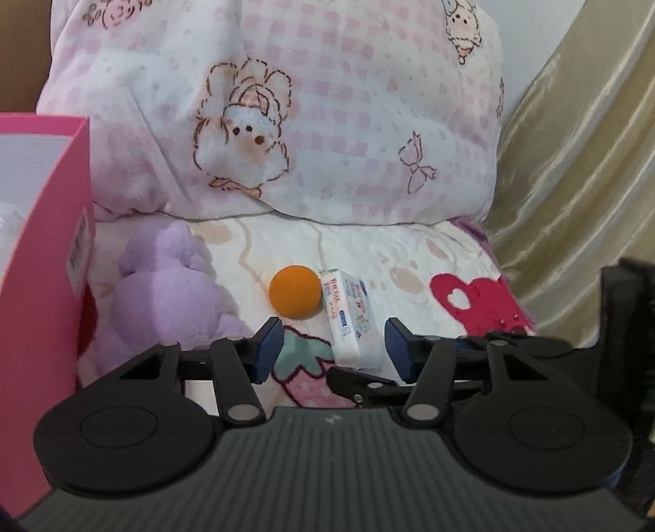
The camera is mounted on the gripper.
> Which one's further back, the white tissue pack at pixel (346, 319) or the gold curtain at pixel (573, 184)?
The gold curtain
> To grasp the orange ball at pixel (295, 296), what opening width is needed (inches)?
1.6 inches
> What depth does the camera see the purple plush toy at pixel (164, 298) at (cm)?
15.9 centimeters
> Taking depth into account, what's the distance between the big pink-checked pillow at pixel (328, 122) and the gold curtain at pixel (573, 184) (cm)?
68.1 centimeters
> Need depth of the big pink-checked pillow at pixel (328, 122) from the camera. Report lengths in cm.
27.8 centimeters
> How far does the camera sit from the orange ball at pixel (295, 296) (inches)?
8.7 inches
